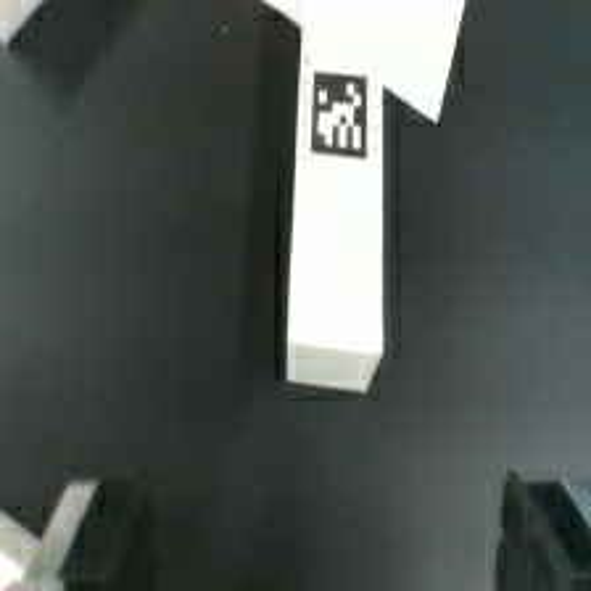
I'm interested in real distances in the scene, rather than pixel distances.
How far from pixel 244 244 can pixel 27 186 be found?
0.091 meters

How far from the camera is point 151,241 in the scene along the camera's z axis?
169 mm

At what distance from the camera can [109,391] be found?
0.156 meters

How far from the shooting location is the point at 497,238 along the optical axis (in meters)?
0.173

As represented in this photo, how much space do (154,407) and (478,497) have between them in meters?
0.120

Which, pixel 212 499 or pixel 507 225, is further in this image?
pixel 507 225

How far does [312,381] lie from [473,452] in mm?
61

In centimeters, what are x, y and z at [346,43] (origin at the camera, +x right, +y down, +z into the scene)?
(1.8, -5.2, 15.5)

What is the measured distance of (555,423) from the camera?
158 millimetres

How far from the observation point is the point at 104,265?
16.6cm

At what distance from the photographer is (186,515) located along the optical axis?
148mm

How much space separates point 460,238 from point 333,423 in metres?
0.069

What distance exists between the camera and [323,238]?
0.449 feet

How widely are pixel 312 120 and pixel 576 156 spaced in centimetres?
12.1

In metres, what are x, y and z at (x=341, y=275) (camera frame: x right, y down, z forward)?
(0.014, -0.003, 0.134)

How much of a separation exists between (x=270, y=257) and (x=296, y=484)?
0.051 metres

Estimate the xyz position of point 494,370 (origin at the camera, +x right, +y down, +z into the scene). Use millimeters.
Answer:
(75, 17, 161)

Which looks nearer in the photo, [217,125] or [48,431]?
[48,431]

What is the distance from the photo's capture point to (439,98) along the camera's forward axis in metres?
0.186

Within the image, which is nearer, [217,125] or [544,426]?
[544,426]

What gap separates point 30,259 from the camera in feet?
0.545
